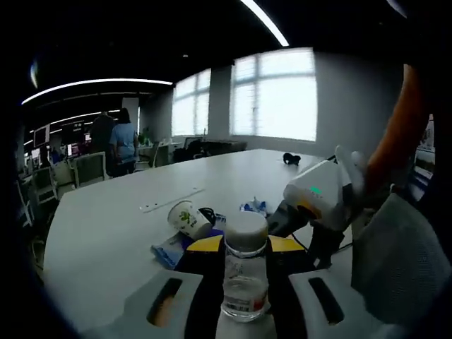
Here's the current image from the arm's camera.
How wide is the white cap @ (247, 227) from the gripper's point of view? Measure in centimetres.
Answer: 3.2 centimetres
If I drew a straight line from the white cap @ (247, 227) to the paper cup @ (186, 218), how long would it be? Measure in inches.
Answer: 8.8 inches
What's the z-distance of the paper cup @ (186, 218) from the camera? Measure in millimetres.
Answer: 287 millimetres
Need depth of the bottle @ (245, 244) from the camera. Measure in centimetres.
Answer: 9.9 centimetres
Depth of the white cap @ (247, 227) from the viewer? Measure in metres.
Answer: 0.104 metres
